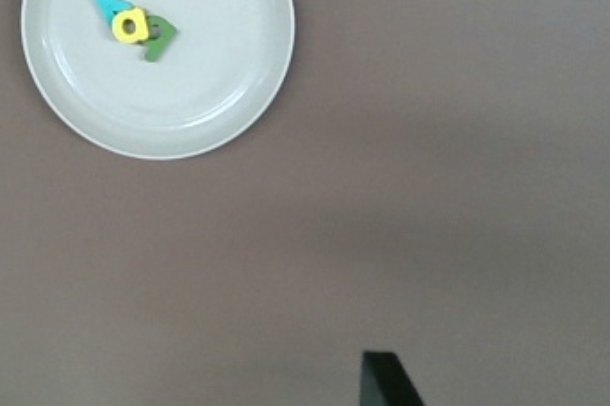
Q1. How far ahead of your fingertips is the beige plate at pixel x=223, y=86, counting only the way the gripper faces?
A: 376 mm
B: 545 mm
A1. A

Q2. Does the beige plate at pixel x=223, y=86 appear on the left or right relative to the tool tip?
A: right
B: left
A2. A

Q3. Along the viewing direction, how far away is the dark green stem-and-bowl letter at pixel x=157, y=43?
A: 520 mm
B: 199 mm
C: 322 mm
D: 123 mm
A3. A

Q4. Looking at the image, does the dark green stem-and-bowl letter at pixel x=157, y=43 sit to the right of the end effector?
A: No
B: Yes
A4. A

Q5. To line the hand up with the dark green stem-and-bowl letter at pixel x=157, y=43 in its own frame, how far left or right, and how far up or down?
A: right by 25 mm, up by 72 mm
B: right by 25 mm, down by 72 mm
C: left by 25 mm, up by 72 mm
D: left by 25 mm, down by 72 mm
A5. C

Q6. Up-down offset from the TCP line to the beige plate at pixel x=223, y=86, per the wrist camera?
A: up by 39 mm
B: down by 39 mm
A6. A

